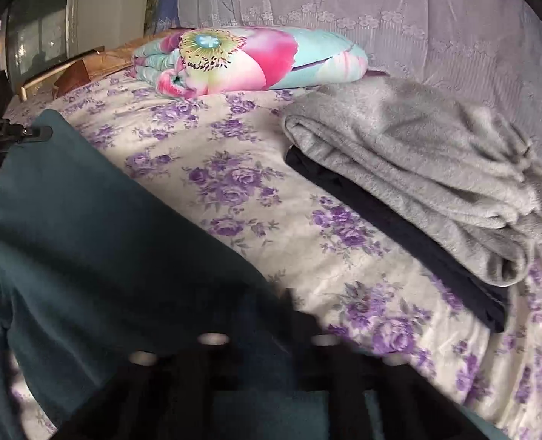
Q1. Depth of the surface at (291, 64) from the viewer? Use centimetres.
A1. 31.9 cm

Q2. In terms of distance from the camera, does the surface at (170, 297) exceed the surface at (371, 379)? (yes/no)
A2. yes

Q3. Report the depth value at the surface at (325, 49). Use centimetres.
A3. 34.5 cm

